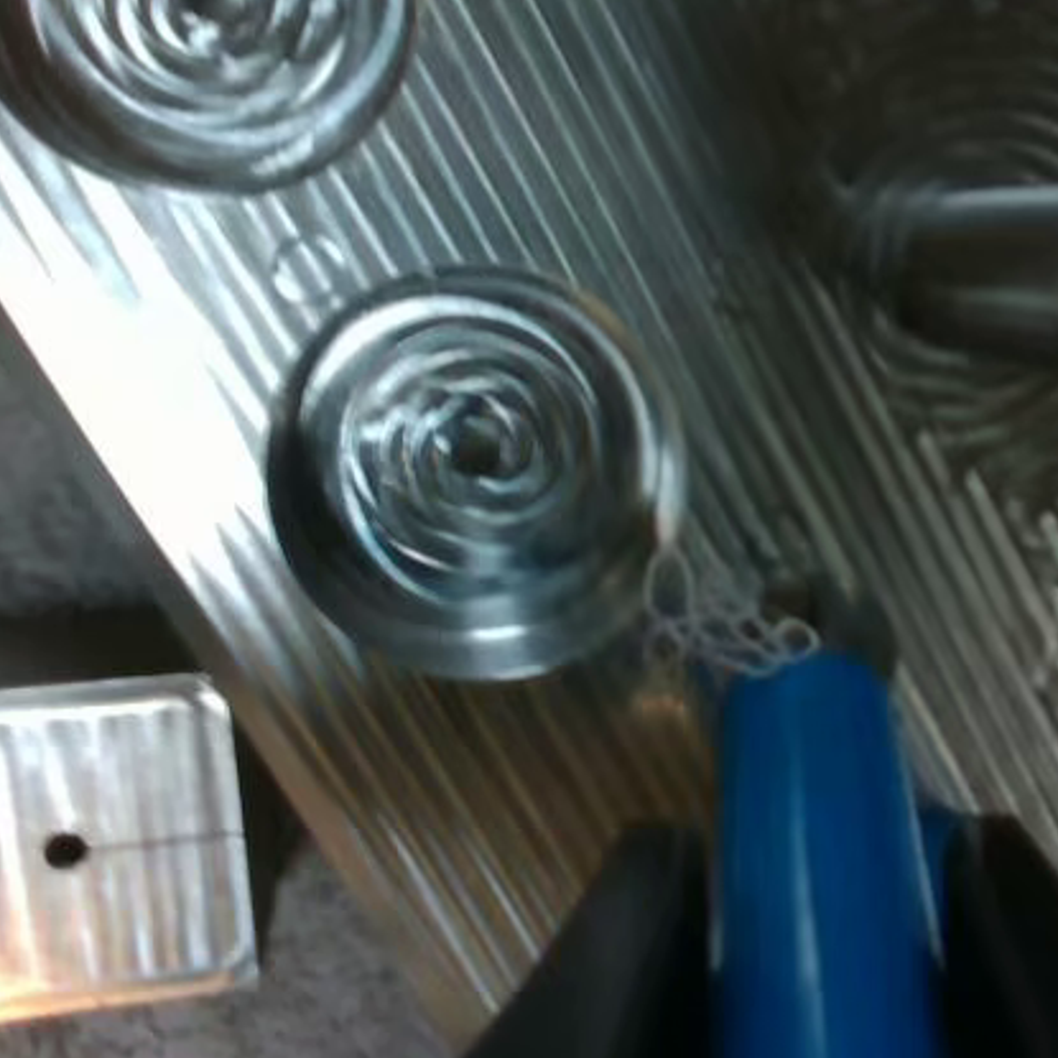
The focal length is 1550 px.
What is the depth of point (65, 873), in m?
0.179
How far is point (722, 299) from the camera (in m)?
0.155
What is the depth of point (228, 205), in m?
0.144
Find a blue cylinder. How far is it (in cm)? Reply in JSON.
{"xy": [822, 908], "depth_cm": 10.0}
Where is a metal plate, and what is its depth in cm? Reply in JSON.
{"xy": [75, 811], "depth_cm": 17.8}
